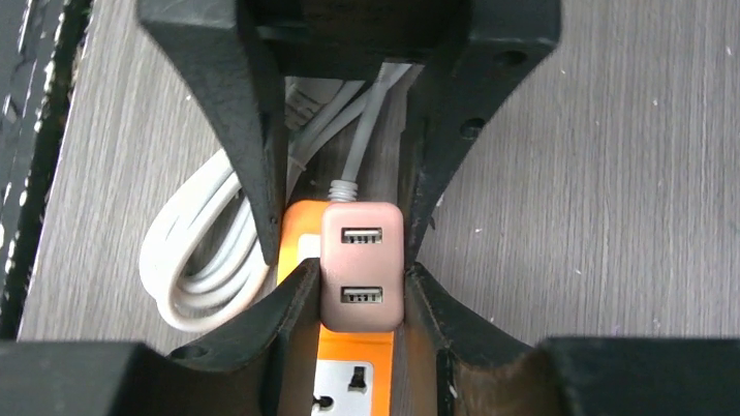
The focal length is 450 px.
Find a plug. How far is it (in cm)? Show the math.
Location: (361, 226)
Edges: (362, 202), (362, 331)
Apparent size = 331 - 202 = 129 px
True size: about 3.8 cm
Distance = focal length * true size / apparent size = 450 * 3.8 / 129 = 13.3 cm
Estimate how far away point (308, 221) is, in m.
0.17
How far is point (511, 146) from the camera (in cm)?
23.3
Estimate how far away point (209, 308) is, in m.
0.20
